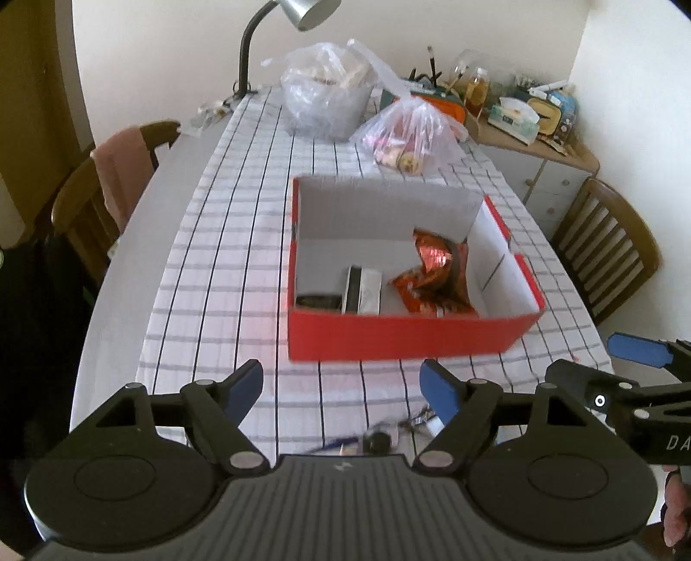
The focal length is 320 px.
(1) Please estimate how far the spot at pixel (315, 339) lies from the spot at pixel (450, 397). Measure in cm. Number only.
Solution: 20.8
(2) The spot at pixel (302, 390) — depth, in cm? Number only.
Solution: 32.6
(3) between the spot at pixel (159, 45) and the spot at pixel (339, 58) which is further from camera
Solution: spot at pixel (159, 45)
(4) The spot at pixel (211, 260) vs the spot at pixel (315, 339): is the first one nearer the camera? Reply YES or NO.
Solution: NO.
